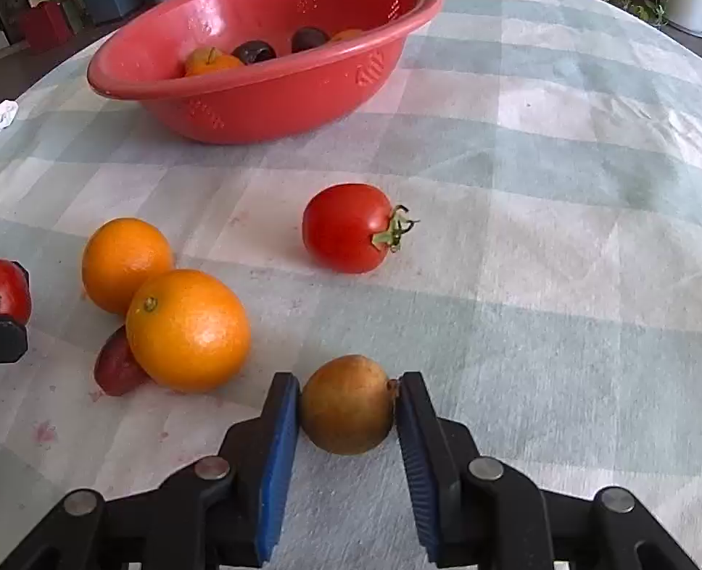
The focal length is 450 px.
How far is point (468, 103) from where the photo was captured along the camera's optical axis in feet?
0.711

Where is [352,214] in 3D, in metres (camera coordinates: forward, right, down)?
(0.144, 0.000, -0.023)

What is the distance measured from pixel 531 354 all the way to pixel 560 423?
0.082 ft

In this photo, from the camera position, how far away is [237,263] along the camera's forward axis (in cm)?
17.1

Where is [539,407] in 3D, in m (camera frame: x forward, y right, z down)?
(0.124, 0.058, 0.038)

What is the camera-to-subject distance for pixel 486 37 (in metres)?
0.266

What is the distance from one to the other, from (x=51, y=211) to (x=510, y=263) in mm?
238

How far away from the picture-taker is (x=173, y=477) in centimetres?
7.6

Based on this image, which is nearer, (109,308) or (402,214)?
(109,308)

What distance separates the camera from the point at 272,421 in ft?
0.323

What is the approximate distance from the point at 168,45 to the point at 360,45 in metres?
0.168

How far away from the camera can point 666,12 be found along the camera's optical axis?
1.263 m

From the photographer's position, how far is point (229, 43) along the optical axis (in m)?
0.273

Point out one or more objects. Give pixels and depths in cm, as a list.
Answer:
- firmer brown fruit [347,406]: 11.0 cm

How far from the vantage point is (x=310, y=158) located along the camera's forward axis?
0.202m

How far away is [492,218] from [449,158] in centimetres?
3.9

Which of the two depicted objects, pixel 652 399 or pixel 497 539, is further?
pixel 652 399

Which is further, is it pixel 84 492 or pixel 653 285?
pixel 653 285
